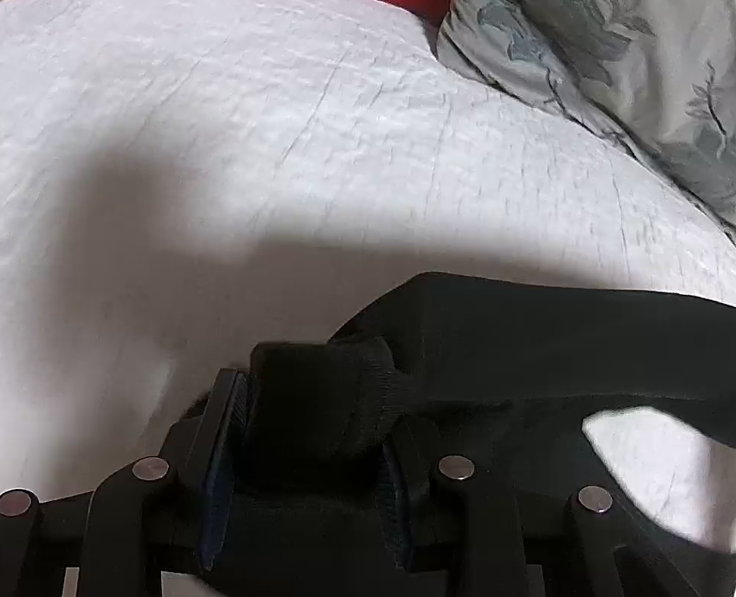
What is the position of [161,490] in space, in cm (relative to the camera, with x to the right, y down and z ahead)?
(-3.3, 3.3, 6.9)

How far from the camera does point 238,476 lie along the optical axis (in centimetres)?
9.8

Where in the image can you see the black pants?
[559, 341]

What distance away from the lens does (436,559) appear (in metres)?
0.072

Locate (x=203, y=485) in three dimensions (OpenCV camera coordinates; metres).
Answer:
(-0.027, 0.033, 0.074)

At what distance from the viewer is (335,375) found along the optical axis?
0.334 feet

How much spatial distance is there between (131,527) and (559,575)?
0.070 m

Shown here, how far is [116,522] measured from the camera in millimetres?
60

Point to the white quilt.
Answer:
(218, 122)

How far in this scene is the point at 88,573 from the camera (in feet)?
0.160

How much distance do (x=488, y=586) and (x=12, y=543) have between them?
7.1 cm

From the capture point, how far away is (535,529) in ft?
0.234

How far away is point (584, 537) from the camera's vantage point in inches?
2.51

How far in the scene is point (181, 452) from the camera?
8.4 centimetres

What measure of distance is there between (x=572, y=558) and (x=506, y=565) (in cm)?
1.4
